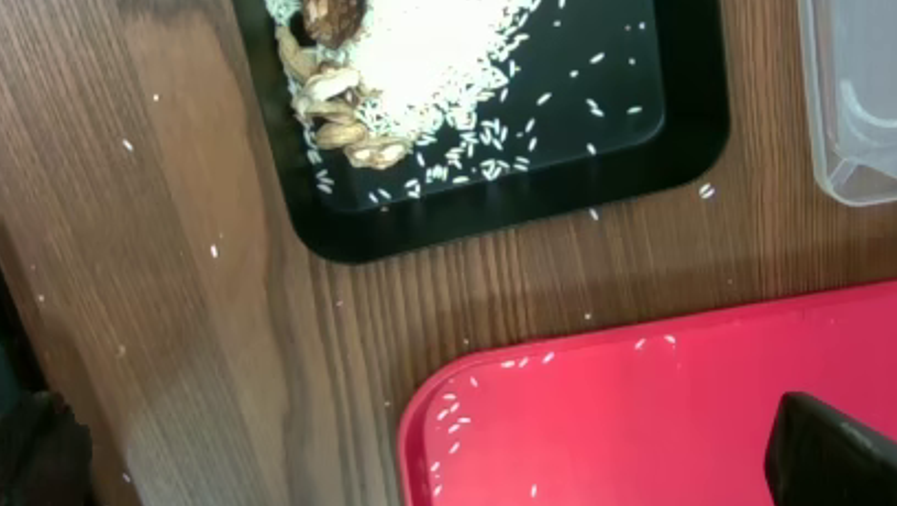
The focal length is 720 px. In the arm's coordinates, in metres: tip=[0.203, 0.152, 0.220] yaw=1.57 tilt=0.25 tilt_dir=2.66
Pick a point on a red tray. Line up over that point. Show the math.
Red tray: pixel (585, 438)
Spot straight below the gripper: (365, 132)
Gap right in the image ≈ 0.116 m
Gap up in the image ≈ -0.167 m
Image right, in the arm's axes = (cos(yaw), sin(yaw)) = (cos(1.57), sin(1.57)) = (0.001, 1.000)
Image up, in the arm's axes = (-sin(yaw), cos(yaw)) = (-1.000, 0.001)
Move = gap right × image right + gap up × image up = 0.116 × (0.001, 1.000) + (-0.167) × (-1.000, 0.001) = (0.167, 0.116) m
Target = tip + move = (0.203, 0.152) + (0.167, 0.116) = (0.370, 0.268) m
Distance to move = √(0.167² + 0.116²) = 0.203 m
Lined up before the move (within 0.02 m)? 0.203 ≥ 0.02, so no
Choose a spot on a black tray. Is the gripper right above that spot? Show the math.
Black tray: pixel (350, 229)
Spot straight below the gripper: (365, 132)
Gap right in the image ≈ -0.007 m
Gap up in the image ≈ -0.045 m
Image right, in the arm's axes = (cos(yaw), sin(yaw)) = (cos(1.57), sin(1.57)) = (0.001, 1.000)
Image up, in the arm's axes = (-sin(yaw), cos(yaw)) = (-1.000, 0.001)
Move = gap right × image right + gap up × image up = -0.007 × (0.001, 1.000) + (-0.045) × (-1.000, 0.001) = (0.045, -0.007) m
Target = tip + move = (0.203, 0.152) + (0.045, -0.007) = (0.248, 0.145) m
Distance to move = √(0.045² + (-0.007)²) = 0.046 m
Lined up (within 0.02 m)? 0.046 ≥ 0.02, so no
